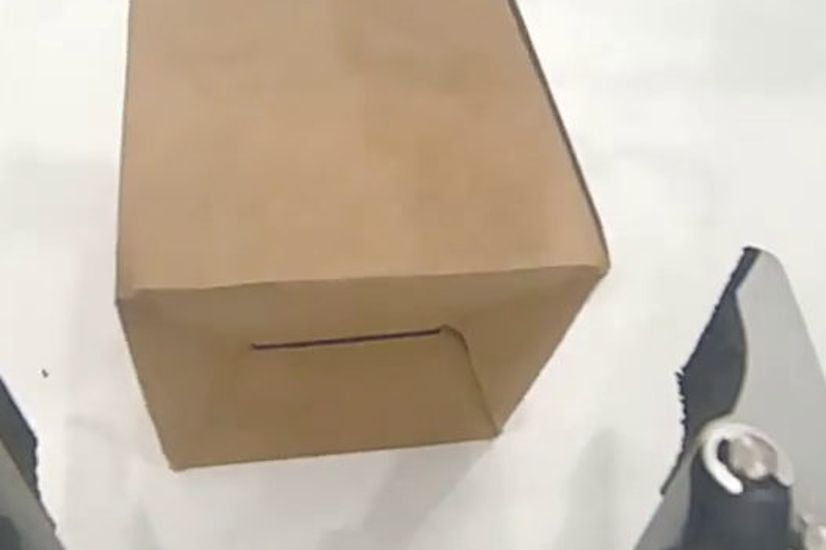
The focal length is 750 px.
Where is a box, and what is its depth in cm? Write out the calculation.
Pixel: (358, 223)
Edge pixels: (119, 198), (587, 191)
Span in pixels = sqrt((587 - 119)^2 + (198 - 191)^2) = 468 px
True span: about 7.7 cm
Depth = focal length * true span / span in pixels = 750 * 7.7 / 468 = 12.3 cm
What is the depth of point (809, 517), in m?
0.08
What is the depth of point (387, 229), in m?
0.12
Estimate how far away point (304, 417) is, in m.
0.16
